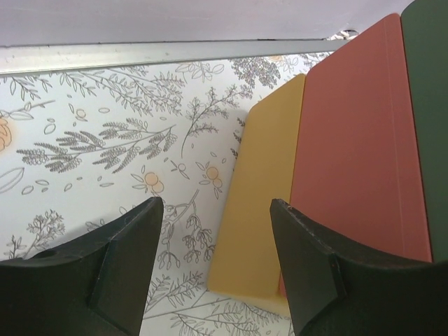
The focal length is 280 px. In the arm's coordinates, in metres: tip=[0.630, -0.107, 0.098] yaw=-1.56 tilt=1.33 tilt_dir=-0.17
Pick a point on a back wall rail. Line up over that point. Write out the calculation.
Back wall rail: at (174, 54)
Where the gripper would land: (161, 225)
Offset right in the picture ~ 0.002 m
Offset up in the picture ~ 0.176 m
Picture right, in the arm's axes = (cos(yaw), sin(yaw)) = (cos(-1.56), sin(-1.56)) = (0.011, -1.000)
Picture up, in the arm's axes = (-sin(yaw), cos(yaw)) = (1.000, 0.011)
Move = offset right * picture right + offset up * picture up = 0.002 * (0.011, -1.000) + 0.176 * (1.000, 0.011) = (0.176, 0.000) m
Target = tip + move = (0.630, -0.107) + (0.176, 0.000) = (0.806, -0.107) m
Length of the move = sqrt(0.176**2 + 0.000**2) = 0.176 m
Lined up before moving (within 0.02 m)? 0.176 >= 0.02, so no
